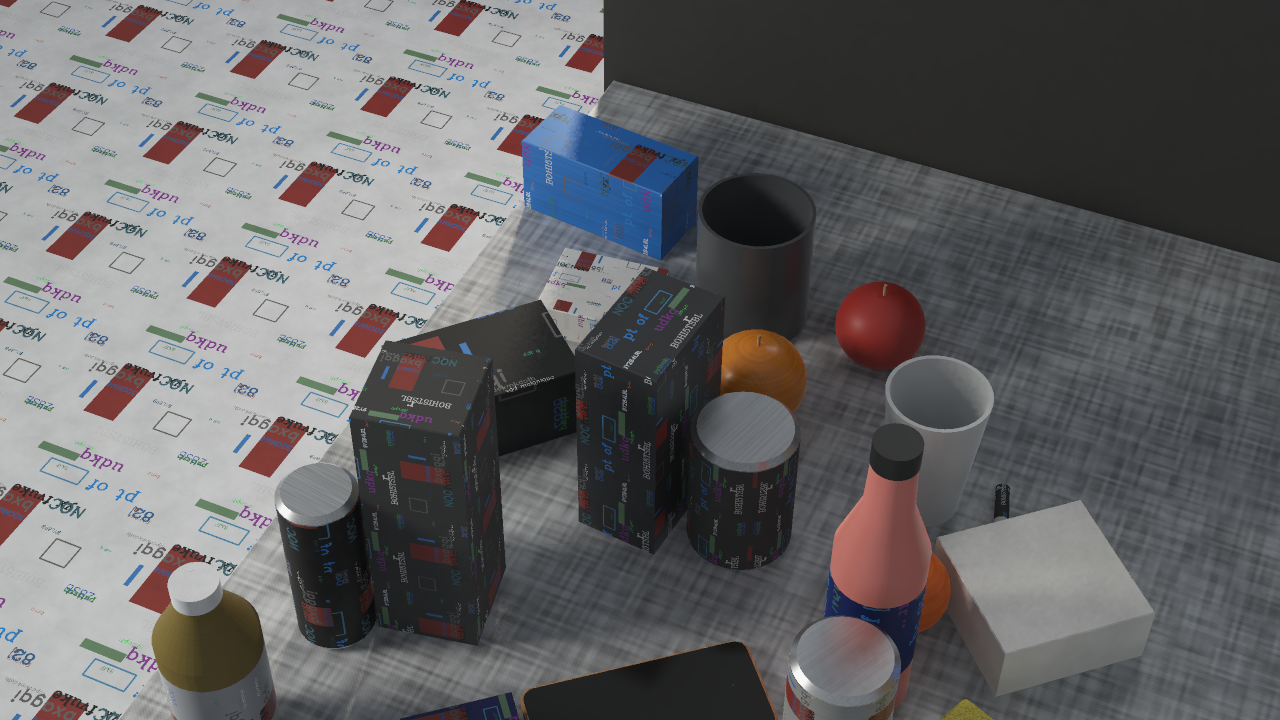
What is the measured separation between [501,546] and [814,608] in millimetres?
218

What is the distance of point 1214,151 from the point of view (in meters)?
1.518

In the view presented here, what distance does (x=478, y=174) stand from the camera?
3.037 meters

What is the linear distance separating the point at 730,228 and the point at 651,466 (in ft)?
0.980

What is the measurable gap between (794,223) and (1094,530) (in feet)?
1.148

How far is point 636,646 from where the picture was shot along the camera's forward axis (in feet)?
4.177

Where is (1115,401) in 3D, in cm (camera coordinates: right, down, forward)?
(36.2, 3.2, 144.2)

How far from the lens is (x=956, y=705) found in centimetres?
120.0

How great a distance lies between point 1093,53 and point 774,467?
1.604ft

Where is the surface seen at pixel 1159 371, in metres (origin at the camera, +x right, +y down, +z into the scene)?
(0.402, 0.009, 1.465)

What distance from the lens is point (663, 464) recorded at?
1.278 meters

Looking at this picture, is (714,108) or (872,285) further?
(714,108)

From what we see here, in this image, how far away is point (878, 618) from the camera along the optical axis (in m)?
1.159

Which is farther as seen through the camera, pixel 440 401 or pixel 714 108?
pixel 714 108

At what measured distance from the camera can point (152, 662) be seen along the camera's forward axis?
7.699ft

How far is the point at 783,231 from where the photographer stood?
1497 mm

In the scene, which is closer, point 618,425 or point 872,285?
point 618,425
